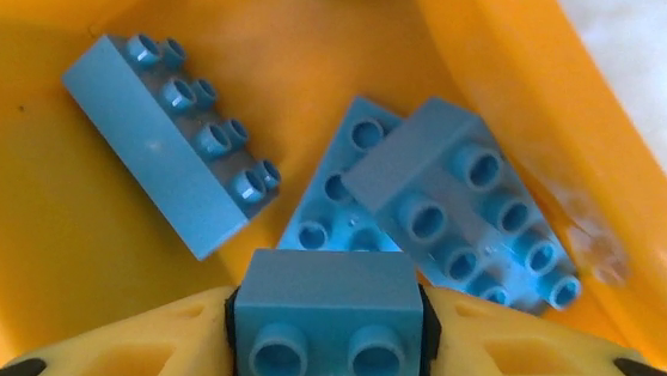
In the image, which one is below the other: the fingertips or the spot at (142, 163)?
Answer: The fingertips appear below the spot at (142, 163) in the image.
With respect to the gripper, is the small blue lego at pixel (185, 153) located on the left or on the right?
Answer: The answer is left.
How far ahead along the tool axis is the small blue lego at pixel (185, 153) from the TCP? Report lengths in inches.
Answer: 1.7 in ahead.
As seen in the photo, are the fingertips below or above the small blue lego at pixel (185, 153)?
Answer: The fingertips appear below the small blue lego at pixel (185, 153) in the photo.
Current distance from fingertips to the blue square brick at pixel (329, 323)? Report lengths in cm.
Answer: Distance is 1.6 cm.
